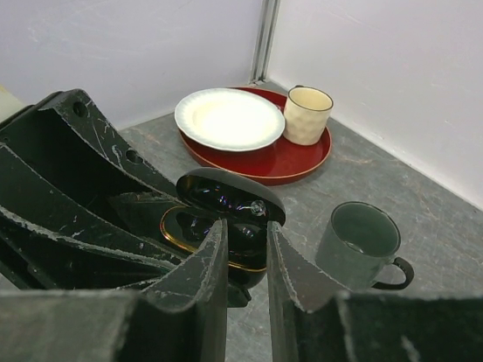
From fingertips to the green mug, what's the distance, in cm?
37.0cm in a straight line.
